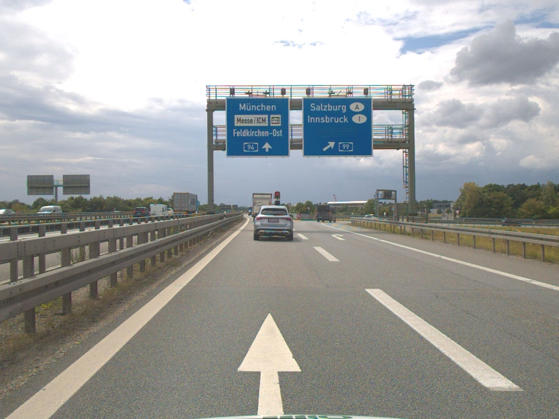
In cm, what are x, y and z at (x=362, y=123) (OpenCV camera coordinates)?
(624, -618, 4244)

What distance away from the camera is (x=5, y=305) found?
18.1ft

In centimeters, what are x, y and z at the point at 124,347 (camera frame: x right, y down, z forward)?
(-166, 141, 605)

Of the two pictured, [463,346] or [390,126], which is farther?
[390,126]

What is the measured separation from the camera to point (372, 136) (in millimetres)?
42400

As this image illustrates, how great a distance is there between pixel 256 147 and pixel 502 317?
3488 centimetres

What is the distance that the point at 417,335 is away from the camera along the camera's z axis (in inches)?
270

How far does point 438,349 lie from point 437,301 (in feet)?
10.7

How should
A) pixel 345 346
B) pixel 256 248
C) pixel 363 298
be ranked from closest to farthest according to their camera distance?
pixel 345 346 → pixel 363 298 → pixel 256 248

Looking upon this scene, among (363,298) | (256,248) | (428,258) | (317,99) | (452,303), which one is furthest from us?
(317,99)

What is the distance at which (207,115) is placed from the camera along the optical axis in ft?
139

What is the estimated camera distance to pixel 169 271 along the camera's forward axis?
535 inches

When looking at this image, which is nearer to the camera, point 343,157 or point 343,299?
point 343,299

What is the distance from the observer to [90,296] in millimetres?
9519

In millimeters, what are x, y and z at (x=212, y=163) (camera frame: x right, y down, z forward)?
(-5042, -3267, 42308)

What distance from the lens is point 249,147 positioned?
42.0 meters

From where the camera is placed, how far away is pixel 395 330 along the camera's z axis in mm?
7030

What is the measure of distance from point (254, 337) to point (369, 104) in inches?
1483

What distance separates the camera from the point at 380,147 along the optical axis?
42.9m

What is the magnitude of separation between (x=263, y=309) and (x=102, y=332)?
8.15ft

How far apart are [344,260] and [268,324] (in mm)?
9682

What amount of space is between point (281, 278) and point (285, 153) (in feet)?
99.7

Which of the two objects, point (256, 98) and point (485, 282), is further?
point (256, 98)
